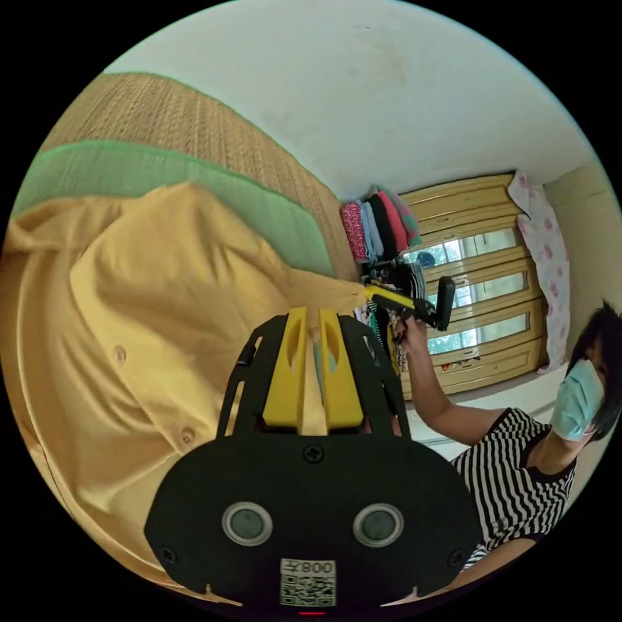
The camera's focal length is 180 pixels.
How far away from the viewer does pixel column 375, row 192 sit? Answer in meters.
~1.16 m.
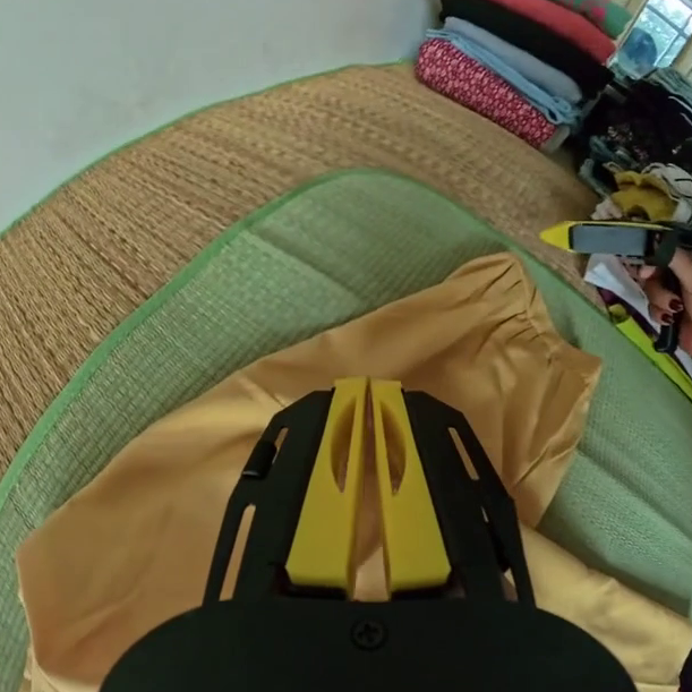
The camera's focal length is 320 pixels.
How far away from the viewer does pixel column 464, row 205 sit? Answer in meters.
~0.46 m.
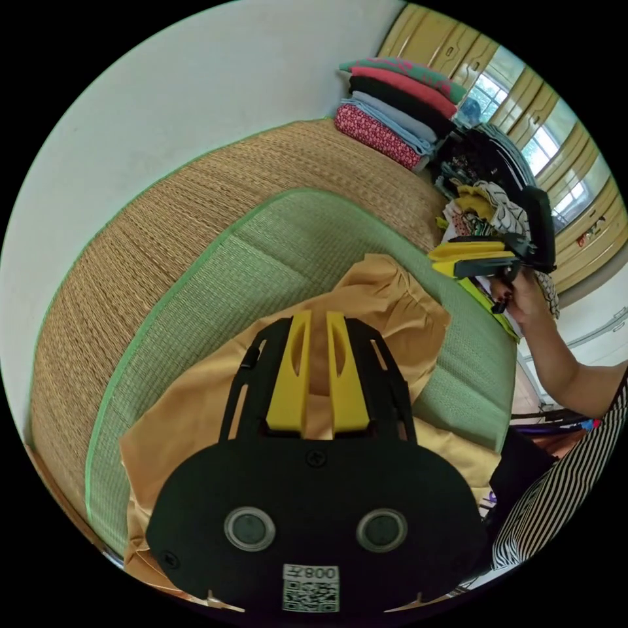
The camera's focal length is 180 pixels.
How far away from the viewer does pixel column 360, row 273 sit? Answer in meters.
~0.32 m.
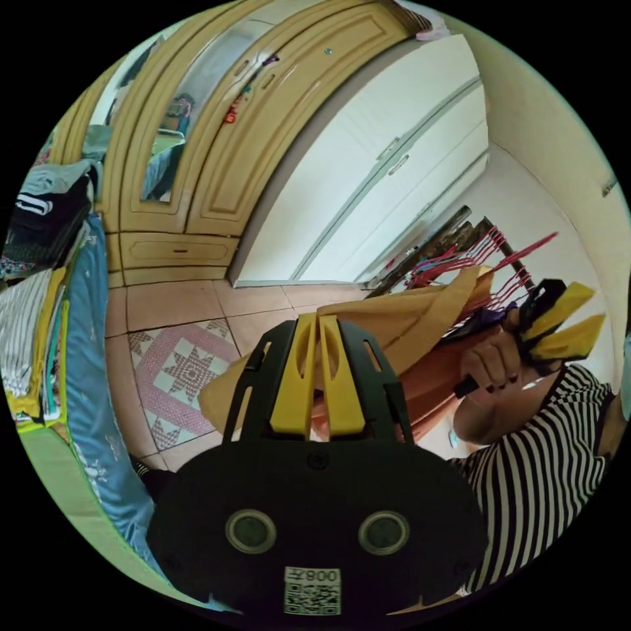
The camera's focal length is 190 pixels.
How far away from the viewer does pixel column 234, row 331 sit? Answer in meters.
~1.19 m.
